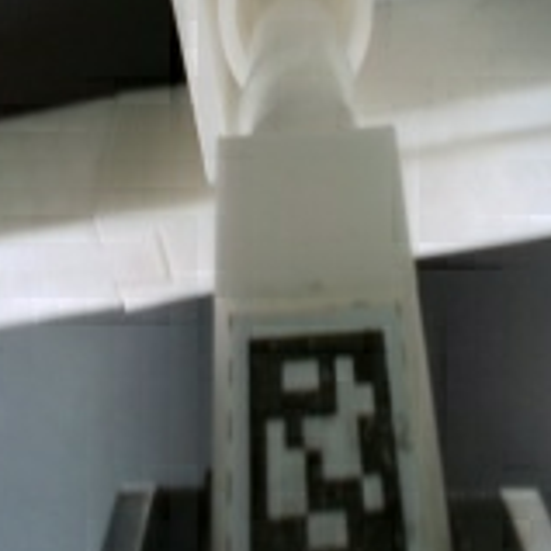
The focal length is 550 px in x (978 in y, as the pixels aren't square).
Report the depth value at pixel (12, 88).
16.4 centimeters
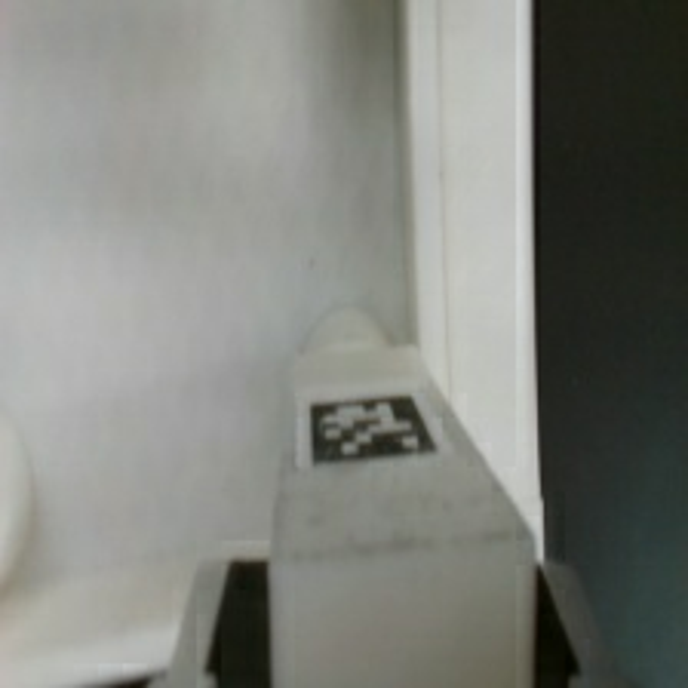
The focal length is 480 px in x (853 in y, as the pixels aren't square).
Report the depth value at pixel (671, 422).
14.9 centimeters
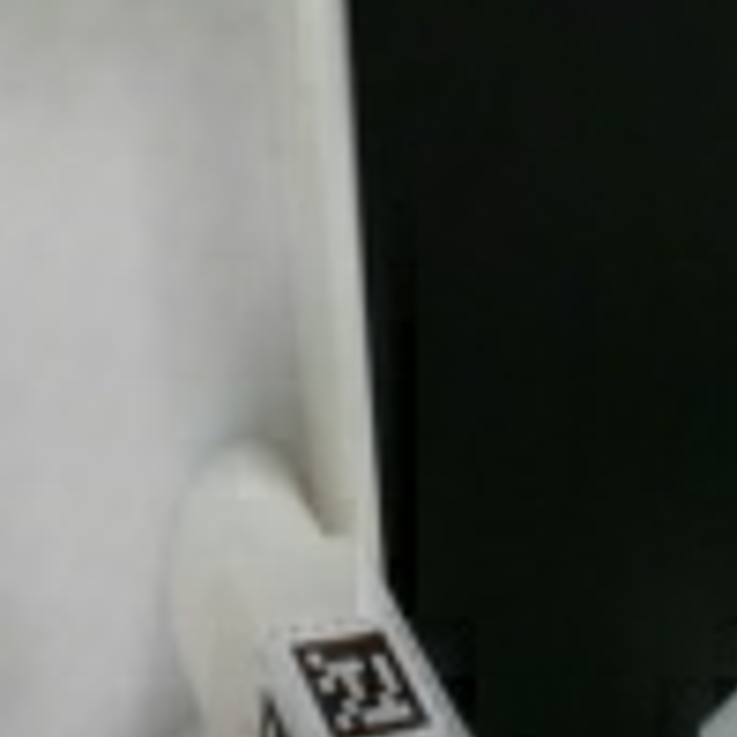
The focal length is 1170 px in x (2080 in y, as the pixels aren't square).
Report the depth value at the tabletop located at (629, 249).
31.3 centimeters
